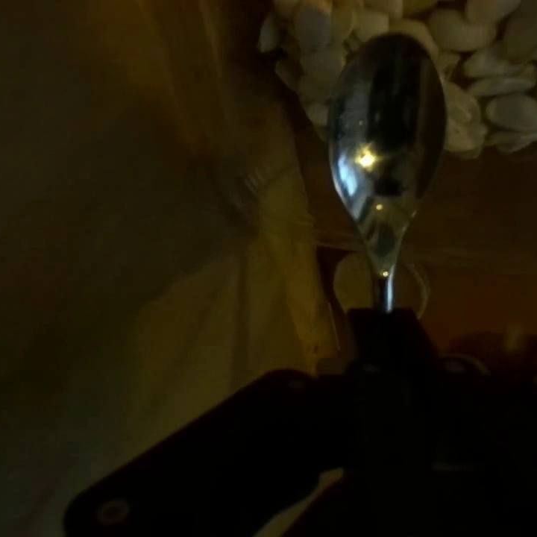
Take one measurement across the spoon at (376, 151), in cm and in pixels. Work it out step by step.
Actual span ≈ 3.1 cm
Endpoints: (327, 141), (437, 165)
Span in the image = sqrt((437 - 327)^2 + (165 - 141)^2) = 113 px
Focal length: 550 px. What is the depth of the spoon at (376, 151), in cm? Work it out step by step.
Depth = focal length * actual span / span in the image = 550 * 3.1 / 113 = 15.1 cm
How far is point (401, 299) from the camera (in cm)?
30.3
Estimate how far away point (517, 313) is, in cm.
29.2
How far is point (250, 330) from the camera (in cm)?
25.8
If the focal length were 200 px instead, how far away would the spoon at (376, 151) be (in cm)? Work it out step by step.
Depth = focal length * actual span / span in the image = 200 * 3.1 / 113 = 5.5 cm
